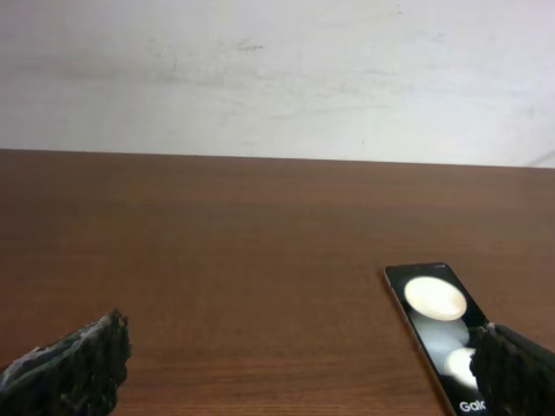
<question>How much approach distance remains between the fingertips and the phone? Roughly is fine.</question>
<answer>roughly 180 mm</answer>
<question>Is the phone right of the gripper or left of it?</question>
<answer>right</answer>
